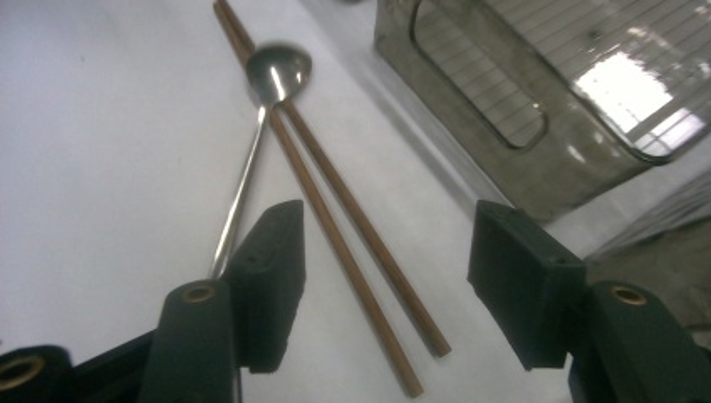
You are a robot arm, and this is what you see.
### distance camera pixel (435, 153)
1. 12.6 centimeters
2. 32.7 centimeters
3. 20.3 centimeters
3

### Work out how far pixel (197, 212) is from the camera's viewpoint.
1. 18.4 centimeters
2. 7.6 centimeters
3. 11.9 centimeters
1

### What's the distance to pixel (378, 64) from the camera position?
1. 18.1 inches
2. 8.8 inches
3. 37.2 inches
2

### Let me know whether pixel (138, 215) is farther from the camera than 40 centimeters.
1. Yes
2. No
2

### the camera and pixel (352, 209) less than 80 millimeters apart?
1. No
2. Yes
1

